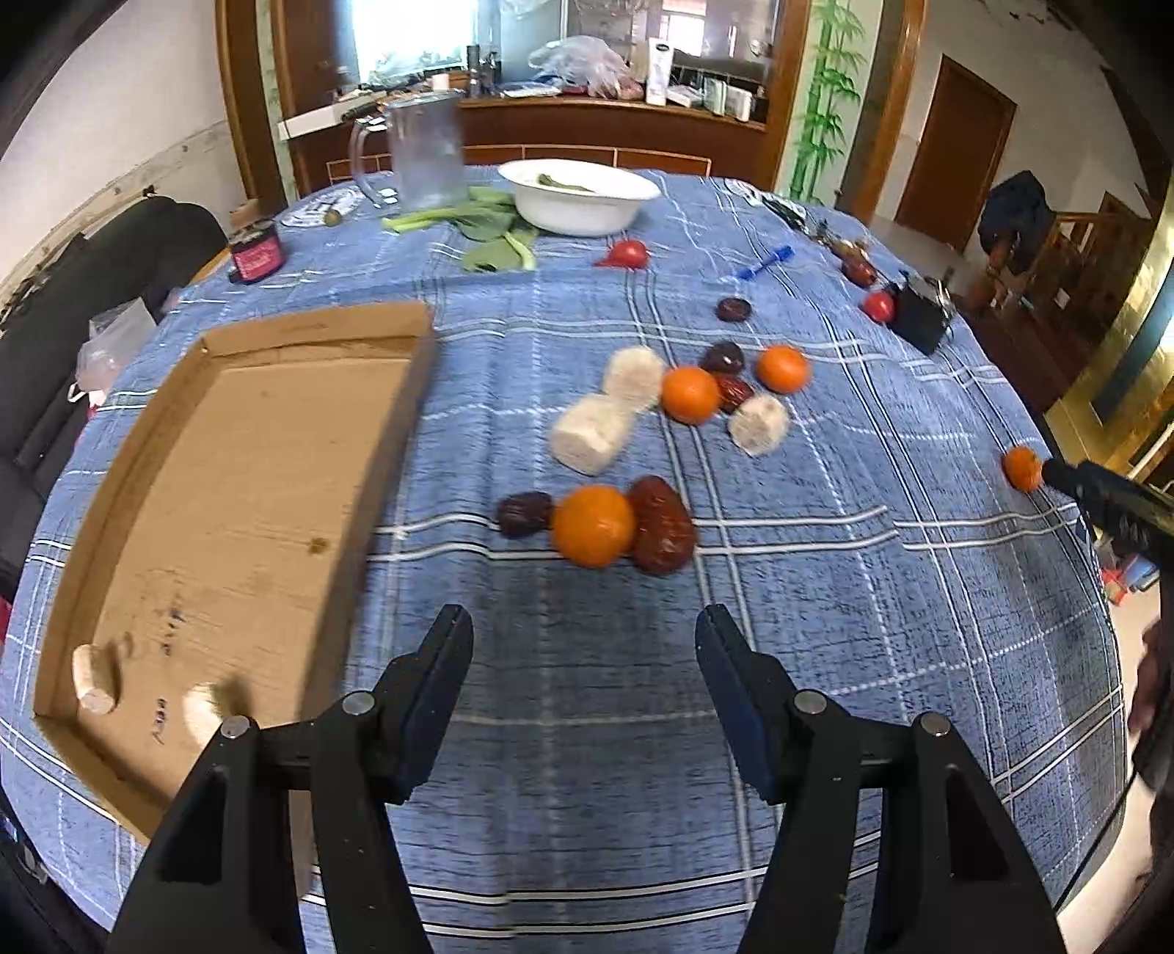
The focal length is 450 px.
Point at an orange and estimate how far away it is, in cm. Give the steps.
Pixel: (593, 525)
Endpoints: (552, 526), (635, 526)
Span in the image = 635 - 552 = 83 px
Physical span ≈ 3.3 cm
Depth = focal length · physical span / span in the image = 450 · 3.3 / 83 = 17.9 cm
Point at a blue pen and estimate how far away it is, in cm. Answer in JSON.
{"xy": [780, 253], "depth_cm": 38.5}
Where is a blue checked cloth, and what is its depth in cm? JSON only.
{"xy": [585, 813], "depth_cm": 13.2}
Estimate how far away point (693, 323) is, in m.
0.302
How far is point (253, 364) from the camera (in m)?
0.260
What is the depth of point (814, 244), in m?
0.426
